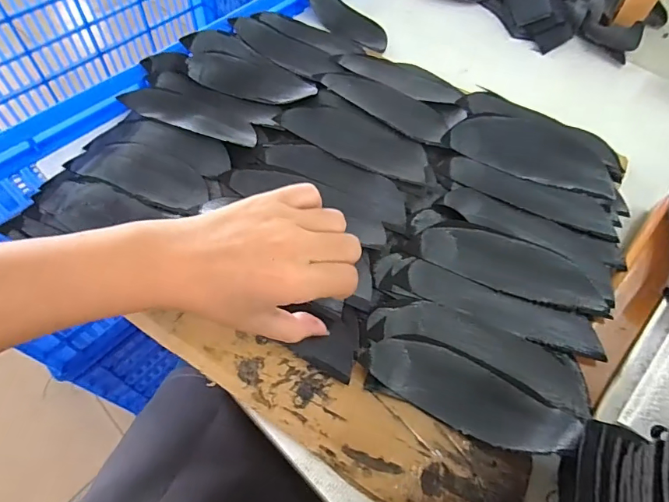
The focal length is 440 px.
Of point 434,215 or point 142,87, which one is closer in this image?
point 434,215

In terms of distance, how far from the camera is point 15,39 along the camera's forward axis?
0.67 meters

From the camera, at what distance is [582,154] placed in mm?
373

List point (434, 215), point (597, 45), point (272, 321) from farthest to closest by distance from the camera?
1. point (597, 45)
2. point (434, 215)
3. point (272, 321)

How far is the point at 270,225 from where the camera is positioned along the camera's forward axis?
0.787ft

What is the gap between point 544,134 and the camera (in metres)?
0.38

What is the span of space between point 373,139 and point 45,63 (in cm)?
69.6

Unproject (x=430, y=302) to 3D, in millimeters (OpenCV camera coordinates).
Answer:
(68, 35, 319)

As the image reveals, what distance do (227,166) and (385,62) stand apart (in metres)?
0.21

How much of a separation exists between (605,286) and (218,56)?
1.270 feet

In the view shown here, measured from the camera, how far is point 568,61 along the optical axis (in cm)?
47.8

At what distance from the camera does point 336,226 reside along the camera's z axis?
261mm

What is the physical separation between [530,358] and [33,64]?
2.888 ft

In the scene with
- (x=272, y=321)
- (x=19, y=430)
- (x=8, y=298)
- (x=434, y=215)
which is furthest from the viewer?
(x=19, y=430)

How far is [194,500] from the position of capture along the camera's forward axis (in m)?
0.41

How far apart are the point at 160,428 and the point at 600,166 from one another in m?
0.48

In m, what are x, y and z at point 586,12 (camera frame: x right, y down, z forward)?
(0.285, -0.272, 0.484)

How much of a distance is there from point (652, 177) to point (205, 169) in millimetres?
398

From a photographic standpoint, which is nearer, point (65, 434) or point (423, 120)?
point (423, 120)

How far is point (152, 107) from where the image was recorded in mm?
384

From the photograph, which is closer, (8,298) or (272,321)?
(8,298)

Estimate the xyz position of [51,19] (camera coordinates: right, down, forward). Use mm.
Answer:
(-486, -399, 691)

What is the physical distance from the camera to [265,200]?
0.25 m
